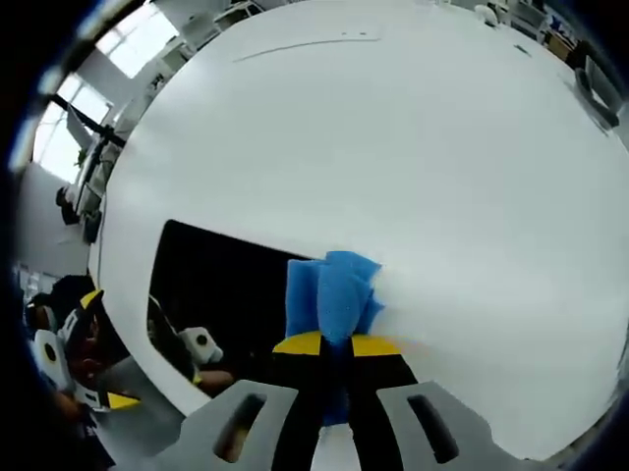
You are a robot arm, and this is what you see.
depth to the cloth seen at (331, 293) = 10.3 centimeters.
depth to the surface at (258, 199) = 17.0 centimeters.
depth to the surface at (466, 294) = 11.8 centimeters.
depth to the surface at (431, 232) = 13.4 centimeters.
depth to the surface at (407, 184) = 14.5 centimeters.
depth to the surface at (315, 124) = 17.7 centimeters.
